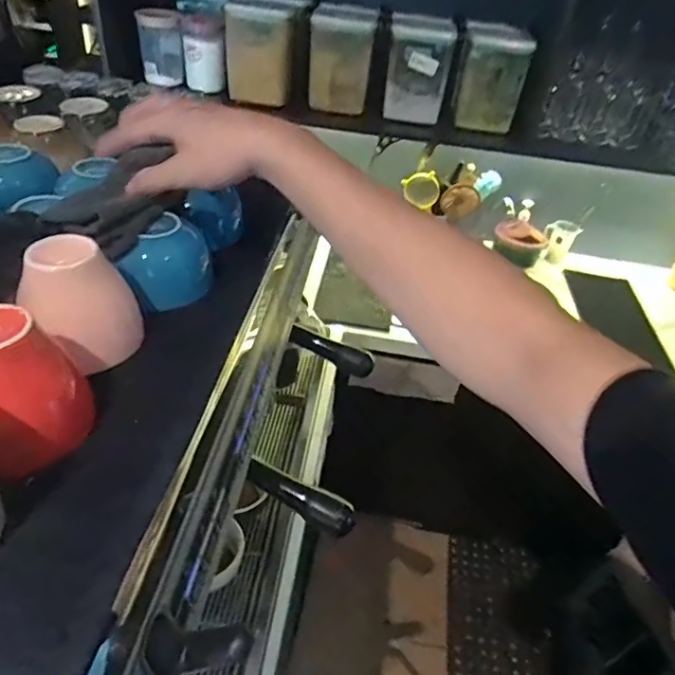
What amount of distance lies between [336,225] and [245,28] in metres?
1.000

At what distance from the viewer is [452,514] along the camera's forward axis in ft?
5.519

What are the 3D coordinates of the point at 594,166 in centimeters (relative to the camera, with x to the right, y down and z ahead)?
(66.2, -44.0, 139.4)

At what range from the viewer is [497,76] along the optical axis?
3.964 ft

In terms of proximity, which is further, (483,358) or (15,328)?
(483,358)

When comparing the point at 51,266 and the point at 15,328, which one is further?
the point at 51,266

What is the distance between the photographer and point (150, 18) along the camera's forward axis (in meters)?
1.197

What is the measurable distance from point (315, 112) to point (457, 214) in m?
0.507

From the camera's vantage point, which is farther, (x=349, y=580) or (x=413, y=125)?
(x=349, y=580)

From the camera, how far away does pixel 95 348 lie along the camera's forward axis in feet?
1.258

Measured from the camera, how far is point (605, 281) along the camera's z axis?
1.584 meters

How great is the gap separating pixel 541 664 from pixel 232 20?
1762 millimetres

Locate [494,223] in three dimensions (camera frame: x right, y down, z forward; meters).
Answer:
(0.451, -0.328, 1.558)

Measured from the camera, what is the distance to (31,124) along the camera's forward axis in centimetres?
60.4

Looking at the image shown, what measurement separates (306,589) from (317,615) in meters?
0.071

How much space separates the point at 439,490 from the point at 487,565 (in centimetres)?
25.7

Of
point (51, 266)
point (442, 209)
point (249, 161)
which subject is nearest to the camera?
point (51, 266)

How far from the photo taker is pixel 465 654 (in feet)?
4.890

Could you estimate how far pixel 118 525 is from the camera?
307 millimetres

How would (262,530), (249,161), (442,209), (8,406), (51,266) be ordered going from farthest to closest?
(442,209), (262,530), (249,161), (51,266), (8,406)

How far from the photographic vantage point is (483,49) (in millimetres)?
1176

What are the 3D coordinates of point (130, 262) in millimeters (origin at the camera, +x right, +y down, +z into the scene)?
(-168, -61, 438)

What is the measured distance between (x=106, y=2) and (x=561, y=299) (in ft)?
4.716
